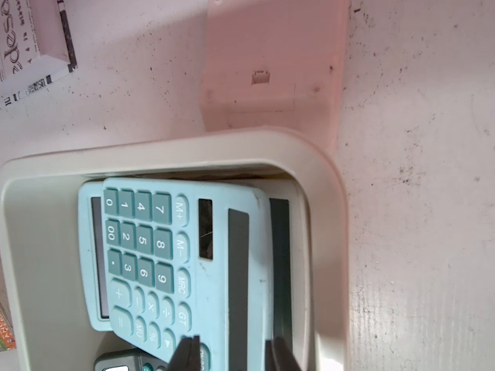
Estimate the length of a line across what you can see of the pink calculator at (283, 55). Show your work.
True size ≈ 12.0 cm
Opposite edges: (204, 49), (344, 60)
Size in pixels = √((344 − 204)² + (60 − 49)²) = 140 px
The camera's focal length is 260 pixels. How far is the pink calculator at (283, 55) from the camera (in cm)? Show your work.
Depth = focal length × true size ÷ size in pixels = 260 × 12.0 ÷ 140 = 22.3 cm
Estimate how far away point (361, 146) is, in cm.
22.2
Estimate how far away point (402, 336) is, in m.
0.229
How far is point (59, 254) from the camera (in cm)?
20.1
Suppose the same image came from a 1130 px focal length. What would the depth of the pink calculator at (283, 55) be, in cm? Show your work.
Depth = focal length × true size ÷ size in pixels = 1130 × 12.0 ÷ 140 = 96.9 cm
